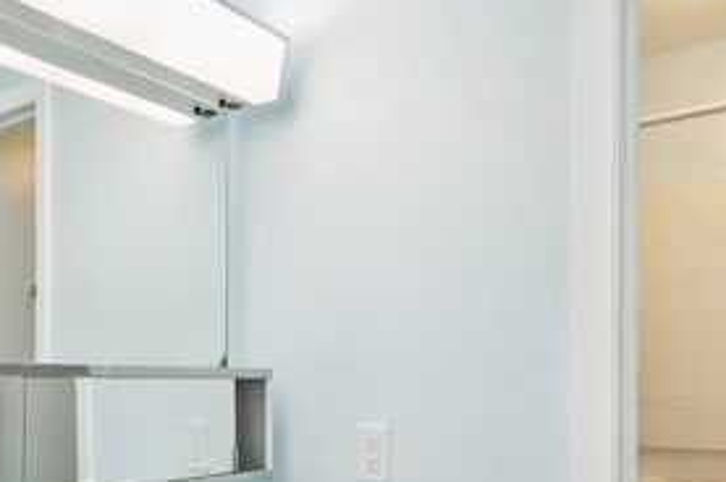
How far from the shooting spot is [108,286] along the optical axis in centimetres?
138

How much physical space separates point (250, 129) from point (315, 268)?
0.35 metres

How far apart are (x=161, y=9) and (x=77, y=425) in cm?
76

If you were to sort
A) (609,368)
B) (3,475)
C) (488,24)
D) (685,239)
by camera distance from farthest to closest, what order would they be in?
1. (685,239)
2. (488,24)
3. (609,368)
4. (3,475)

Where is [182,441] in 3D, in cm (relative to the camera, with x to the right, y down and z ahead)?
(-35, 39, 142)

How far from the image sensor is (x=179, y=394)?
1446mm

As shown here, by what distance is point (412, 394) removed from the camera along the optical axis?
4.67ft

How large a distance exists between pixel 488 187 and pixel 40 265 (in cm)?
78

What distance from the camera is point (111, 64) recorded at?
4.51 feet

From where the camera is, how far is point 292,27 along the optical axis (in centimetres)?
168

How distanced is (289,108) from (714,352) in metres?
1.91

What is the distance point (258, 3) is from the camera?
1756 mm

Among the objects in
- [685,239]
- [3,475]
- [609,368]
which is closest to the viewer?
[3,475]

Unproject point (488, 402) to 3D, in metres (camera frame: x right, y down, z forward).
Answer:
(0.21, 0.28, 1.35)

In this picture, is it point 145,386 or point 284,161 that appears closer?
point 145,386

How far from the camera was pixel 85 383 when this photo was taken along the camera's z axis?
124 centimetres

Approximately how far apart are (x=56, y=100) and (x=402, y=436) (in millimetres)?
860

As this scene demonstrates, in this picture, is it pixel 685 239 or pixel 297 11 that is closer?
pixel 297 11

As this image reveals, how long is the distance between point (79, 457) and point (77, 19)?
725 millimetres

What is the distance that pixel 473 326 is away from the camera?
1386 mm

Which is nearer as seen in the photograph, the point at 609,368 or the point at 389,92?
the point at 609,368

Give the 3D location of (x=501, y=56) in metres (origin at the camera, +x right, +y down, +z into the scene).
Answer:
(0.23, -0.31, 1.44)

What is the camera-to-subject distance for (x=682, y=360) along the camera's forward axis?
113 inches
